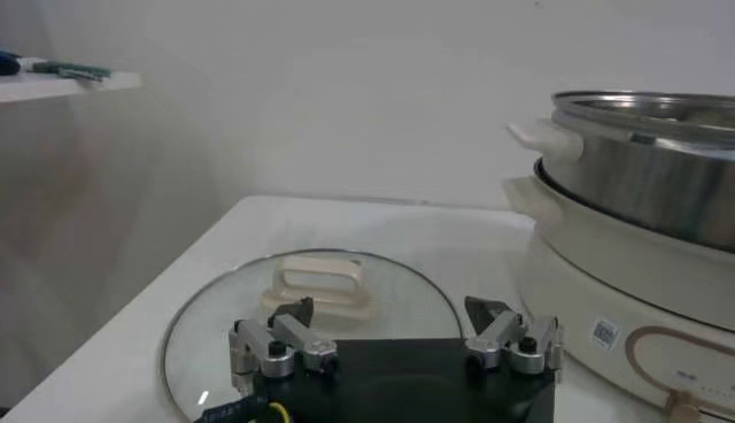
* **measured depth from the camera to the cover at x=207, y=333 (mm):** 357
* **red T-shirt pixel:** No red T-shirt visible
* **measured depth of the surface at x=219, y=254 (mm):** 495
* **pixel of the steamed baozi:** Not in the image
